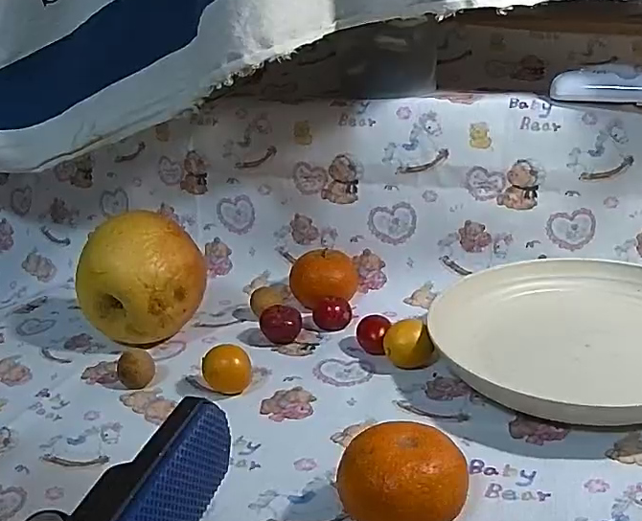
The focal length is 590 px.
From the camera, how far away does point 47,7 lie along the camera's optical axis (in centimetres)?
43.4

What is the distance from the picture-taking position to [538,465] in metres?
0.244

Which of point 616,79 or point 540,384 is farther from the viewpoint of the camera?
point 616,79

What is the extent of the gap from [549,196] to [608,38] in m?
0.191

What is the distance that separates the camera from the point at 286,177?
18.08 inches

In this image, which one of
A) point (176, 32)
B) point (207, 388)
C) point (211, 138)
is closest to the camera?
point (207, 388)

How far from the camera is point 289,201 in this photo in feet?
1.524

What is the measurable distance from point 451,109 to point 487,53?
0.132 metres

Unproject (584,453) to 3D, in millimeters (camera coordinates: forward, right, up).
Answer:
(246, 119, -93)

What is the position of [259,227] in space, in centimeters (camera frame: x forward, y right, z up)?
(48.3, -5.1, 2.6)

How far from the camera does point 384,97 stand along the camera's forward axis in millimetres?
432

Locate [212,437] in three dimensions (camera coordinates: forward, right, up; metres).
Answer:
(0.107, -0.022, -0.033)

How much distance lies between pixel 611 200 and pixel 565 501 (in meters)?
0.246

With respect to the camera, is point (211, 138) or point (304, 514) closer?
point (304, 514)

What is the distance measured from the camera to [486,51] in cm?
49.2

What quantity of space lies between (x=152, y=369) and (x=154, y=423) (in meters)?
0.045

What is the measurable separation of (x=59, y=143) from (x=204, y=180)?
13.1 centimetres

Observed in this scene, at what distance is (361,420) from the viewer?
29.8 cm

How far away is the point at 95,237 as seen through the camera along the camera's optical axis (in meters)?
0.374

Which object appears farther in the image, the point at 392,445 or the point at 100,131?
the point at 100,131

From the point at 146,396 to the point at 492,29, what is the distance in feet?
1.385

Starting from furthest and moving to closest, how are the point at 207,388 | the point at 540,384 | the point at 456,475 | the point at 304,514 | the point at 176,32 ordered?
the point at 176,32 → the point at 207,388 → the point at 540,384 → the point at 304,514 → the point at 456,475

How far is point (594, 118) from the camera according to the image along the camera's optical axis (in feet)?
1.204
